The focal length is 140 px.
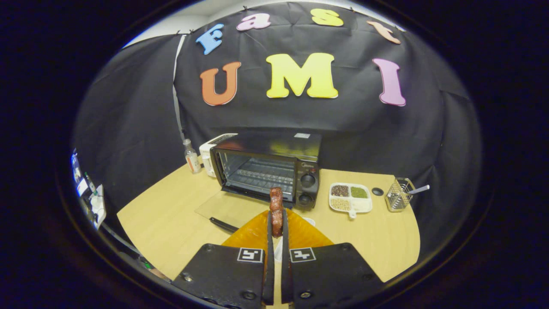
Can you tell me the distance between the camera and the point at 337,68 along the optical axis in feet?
1.582

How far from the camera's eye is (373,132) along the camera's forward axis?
553 millimetres

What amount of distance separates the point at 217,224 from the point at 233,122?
0.631 m

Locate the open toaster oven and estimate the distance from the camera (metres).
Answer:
(268, 169), 0.551 metres

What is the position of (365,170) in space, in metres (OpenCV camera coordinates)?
(0.478, 0.087, 0.649)

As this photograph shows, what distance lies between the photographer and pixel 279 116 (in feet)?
2.189

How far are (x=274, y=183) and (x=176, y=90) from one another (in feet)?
3.506

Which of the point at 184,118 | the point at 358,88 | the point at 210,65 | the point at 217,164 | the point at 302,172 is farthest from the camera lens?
the point at 184,118

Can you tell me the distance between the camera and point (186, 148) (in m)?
0.558

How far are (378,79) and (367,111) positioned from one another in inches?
8.91

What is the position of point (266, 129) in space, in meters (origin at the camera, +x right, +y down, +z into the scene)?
(-0.065, -0.160, 0.713)

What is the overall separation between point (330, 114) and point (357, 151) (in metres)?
0.254

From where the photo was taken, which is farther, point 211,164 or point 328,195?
point 211,164

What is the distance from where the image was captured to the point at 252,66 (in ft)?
1.903

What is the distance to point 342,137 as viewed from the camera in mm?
616

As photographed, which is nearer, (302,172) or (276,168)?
(302,172)

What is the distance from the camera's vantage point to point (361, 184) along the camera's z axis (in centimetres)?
46.6

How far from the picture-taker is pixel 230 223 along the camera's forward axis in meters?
0.342
